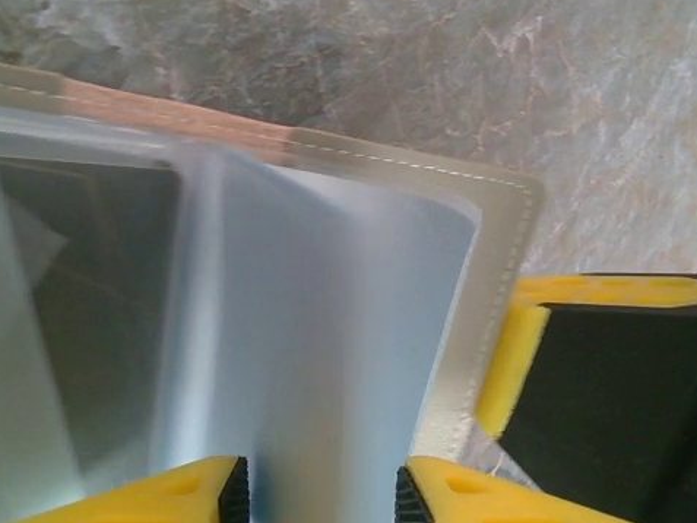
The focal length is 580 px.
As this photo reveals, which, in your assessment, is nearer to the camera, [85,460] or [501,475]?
[85,460]

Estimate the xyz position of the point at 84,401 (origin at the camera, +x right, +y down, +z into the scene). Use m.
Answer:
(-0.048, 0.025, 0.101)

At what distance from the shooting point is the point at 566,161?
0.24 metres

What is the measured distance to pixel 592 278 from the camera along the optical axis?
0.16 metres

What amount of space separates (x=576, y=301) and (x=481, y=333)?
22 mm

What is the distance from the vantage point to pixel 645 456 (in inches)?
4.65

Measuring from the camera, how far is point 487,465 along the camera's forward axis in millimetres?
263

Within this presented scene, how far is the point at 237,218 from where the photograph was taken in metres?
0.11

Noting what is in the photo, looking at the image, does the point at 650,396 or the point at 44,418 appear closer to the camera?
the point at 44,418

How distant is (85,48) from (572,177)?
0.21m

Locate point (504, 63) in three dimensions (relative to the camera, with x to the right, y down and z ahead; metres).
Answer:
(0.049, -0.062, 0.183)

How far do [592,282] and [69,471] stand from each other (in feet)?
0.43

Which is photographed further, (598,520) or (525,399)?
(525,399)

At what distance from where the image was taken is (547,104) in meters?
0.21

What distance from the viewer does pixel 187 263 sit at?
0.11 meters

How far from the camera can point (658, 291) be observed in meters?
0.14

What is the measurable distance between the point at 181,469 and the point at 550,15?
0.605 ft
